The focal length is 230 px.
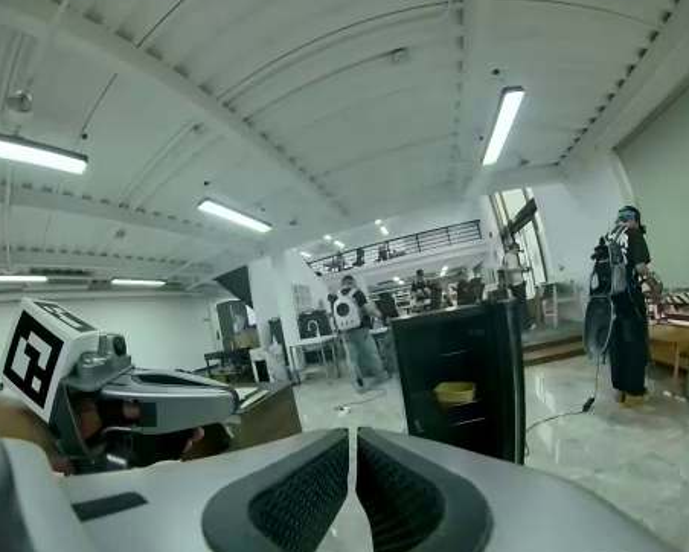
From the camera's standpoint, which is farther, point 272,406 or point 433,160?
point 433,160

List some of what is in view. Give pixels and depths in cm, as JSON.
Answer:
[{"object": "container", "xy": [453, 392], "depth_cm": 79.1}]

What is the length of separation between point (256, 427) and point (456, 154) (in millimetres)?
3532

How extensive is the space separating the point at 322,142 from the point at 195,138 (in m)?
1.224

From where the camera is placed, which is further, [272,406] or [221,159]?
[221,159]

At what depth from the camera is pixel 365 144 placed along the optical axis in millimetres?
2462

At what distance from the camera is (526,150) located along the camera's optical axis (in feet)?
8.438

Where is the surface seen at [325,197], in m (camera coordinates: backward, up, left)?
(-3.336, 1.141, 0.276)

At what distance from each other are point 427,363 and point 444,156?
2.914 metres

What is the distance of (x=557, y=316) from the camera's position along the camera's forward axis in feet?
9.951

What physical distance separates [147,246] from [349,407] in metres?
4.162

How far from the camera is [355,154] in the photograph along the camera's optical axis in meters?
2.621

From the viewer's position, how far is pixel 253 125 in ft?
6.221

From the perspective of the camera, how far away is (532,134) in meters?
2.257

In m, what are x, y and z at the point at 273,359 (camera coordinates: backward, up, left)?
(-4.054, -1.533, 1.352)

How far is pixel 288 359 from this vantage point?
13.646 feet

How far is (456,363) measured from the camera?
33.48 inches

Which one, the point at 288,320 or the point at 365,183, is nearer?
the point at 365,183
